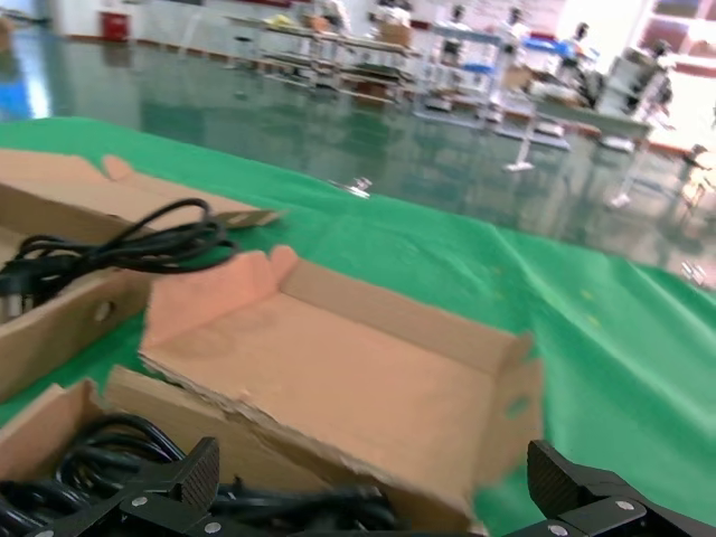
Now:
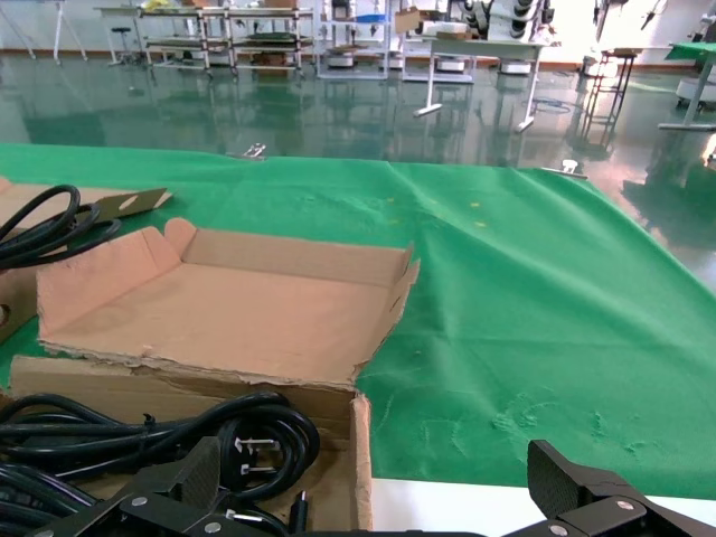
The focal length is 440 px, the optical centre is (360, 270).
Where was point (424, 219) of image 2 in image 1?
[532, 301]
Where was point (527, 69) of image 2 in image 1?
[628, 146]
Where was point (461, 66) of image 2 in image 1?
[559, 130]
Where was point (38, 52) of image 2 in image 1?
[168, 46]
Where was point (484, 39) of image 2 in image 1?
[593, 110]
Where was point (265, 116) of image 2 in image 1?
[353, 141]
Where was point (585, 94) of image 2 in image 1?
[689, 183]
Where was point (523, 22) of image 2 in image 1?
[636, 100]
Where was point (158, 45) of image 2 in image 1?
[272, 58]
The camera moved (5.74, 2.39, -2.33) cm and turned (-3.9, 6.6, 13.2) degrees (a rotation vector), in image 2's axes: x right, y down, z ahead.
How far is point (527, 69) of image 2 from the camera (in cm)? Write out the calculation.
Same point in image 1: (628, 146)
Lens distortion: small
With the camera's turn undone = (628, 146) rotated by (3.9, -6.6, -13.2) degrees = (532, 70)
Disparity in x = 532 - 527 = 5 px, too small to triangulate
Estimated depth ≈ 480.5 cm
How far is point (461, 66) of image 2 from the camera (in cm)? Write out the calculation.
Same point in image 1: (559, 130)
Lens distortion: small
With the camera's turn undone = (559, 130) rotated by (3.9, -6.6, -13.2) degrees = (466, 67)
Disparity in x = 466 - 461 = 5 px, too small to triangulate
Estimated depth ≈ 462.8 cm
